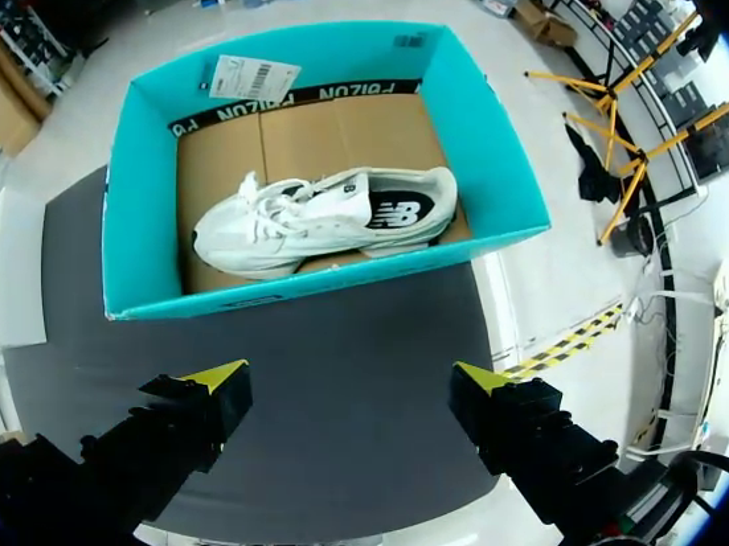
Operator: Please tell me whether the spot at pixel <122, 184> or the brown corrugated liner at <324, 127> is farther from the camera. Answer in a sentence.
Robot: The brown corrugated liner at <324, 127> is the more distant one.
Operator: i need the depth for the white paper tag at <254, 78>
Tell me briefly.
Robot: 27.8cm, roughly.
Operator: State how much farther from the camera the spot at pixel <270, 147> is than the spot at pixel <221, 414>. Tell me briefly.
Robot: 27.3cm more distance.
Operator: Which has the larger distance to the camera, the spot at pixel <519, 328> or the spot at pixel <439, 409>? Answer in a sentence.
Robot: The spot at pixel <519, 328> is further away.
